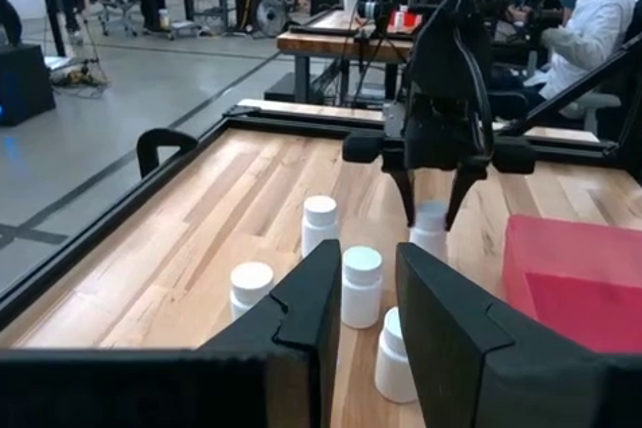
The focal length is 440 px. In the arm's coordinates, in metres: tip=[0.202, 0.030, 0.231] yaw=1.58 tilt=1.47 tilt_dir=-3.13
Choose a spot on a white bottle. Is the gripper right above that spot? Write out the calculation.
White bottle: pixel (362, 259)
Going straight down, the gripper lands: below the picture
Gap right in the picture ≈ 0.018 m
Gap up in the picture ≈ 0.237 m
Picture right, in the arm's axes = (cos(yaw), sin(yaw)) = (cos(1.58), sin(1.58)) = (-0.009, 1.000)
Picture up, in the arm's axes = (-sin(yaw), cos(yaw)) = (-1.000, -0.009)
Move = gap right · picture right + gap up · picture up = 0.018 · (-0.009, 1.000) + 0.237 · (-1.000, -0.009) = (-0.237, 0.016) m
Target = tip + move = (0.202, 0.030) + (-0.237, 0.016) = (-0.035, 0.046) m
Length of the move = √((-0.237)² + 0.016²) = 0.238 m
Lined up (within 0.02 m)? 0.238 ≥ 0.02, so no
